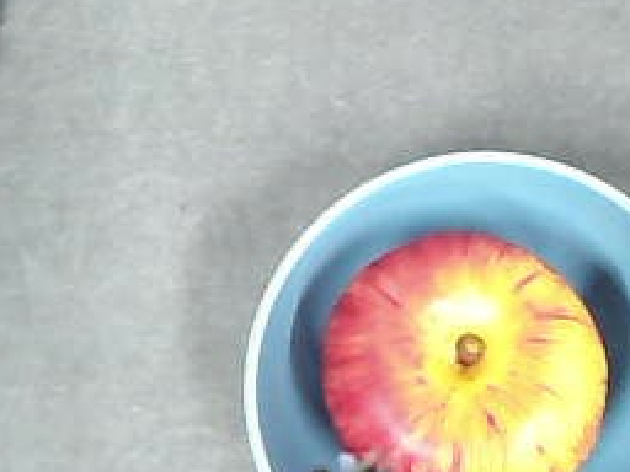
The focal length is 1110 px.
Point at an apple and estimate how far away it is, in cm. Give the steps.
Position in the image: (463, 352)
Endpoints: (355, 279), (577, 467)
Span in the image = sqrt((577 - 355)^2 + (467 - 279)^2) = 291 px
Actual span: about 7.2 cm
Distance = focal length * actual span / span in the image = 1110 * 7.2 / 291 = 27.5 cm
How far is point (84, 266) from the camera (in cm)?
36.7
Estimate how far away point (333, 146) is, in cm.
36.0
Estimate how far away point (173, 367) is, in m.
0.354
